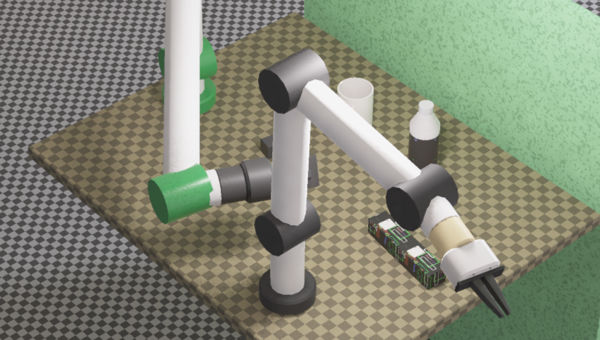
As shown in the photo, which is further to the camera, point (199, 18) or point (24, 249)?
point (24, 249)

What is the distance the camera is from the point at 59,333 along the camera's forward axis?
4431 millimetres

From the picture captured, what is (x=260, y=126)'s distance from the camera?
12.642 feet

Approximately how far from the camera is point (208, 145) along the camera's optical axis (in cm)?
380.3

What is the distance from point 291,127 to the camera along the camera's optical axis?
10.285 ft

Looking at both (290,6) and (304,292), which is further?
(290,6)

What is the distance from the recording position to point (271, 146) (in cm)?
375.0

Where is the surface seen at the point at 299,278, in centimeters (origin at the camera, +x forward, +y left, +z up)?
(339.6, 0.1, -20.4)

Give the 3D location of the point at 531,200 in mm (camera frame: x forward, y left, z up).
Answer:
(3674, -474, -63)

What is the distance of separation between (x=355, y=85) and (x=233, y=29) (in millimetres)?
1620

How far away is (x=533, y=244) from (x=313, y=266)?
44.3 centimetres

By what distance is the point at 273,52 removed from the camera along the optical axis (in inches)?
159.62

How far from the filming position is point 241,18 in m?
5.445

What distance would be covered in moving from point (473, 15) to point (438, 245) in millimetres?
888

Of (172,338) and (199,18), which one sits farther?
(172,338)

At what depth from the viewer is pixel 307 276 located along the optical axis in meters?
3.450

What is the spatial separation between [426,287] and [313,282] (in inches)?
8.75
